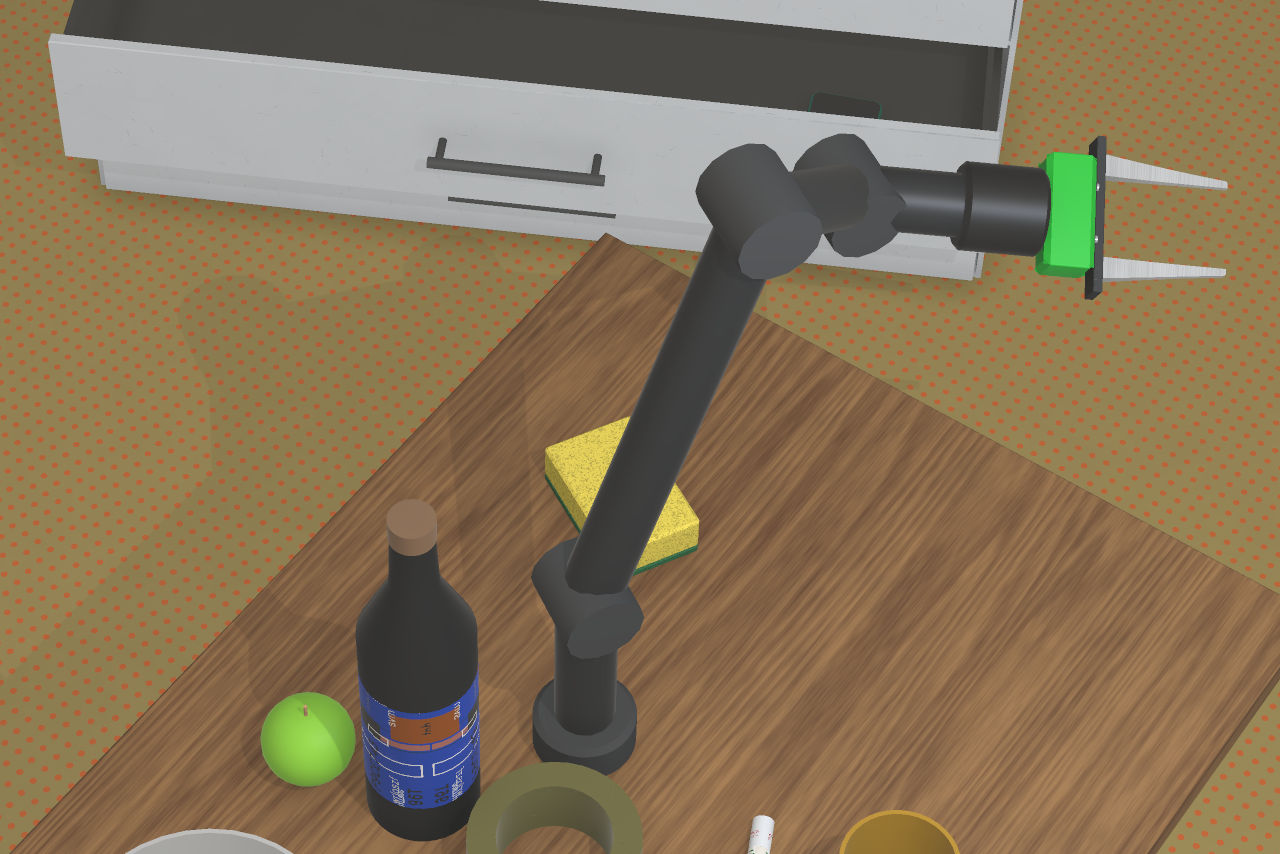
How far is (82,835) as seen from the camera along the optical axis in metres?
2.266

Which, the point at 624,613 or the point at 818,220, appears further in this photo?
the point at 624,613

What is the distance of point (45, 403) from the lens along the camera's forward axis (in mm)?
3353

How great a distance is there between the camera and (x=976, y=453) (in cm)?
248.6

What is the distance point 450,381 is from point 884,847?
1.266m

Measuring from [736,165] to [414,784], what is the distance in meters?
0.498

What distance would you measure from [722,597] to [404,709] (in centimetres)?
32.8

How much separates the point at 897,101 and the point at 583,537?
1.337m

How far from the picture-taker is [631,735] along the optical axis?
229.2 centimetres

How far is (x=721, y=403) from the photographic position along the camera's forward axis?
2.510 meters

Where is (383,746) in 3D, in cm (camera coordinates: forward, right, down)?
(219.4, -16.3, 20.4)

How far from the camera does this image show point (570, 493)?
95.11 inches

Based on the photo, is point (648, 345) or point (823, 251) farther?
point (823, 251)

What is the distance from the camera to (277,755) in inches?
88.94

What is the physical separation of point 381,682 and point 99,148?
4.263ft

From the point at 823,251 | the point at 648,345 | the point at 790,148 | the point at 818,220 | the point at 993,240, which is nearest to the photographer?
the point at 818,220

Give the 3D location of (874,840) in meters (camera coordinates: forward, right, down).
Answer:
(2.196, 0.150, 0.264)

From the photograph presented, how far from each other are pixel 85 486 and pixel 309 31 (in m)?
0.515

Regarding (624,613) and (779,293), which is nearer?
(624,613)

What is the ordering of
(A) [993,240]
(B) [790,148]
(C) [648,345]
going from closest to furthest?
(A) [993,240]
(C) [648,345]
(B) [790,148]

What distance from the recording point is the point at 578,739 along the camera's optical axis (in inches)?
89.82

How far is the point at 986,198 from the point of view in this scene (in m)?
2.150

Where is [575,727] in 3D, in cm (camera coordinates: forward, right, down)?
(227.8, -4.3, 19.9)
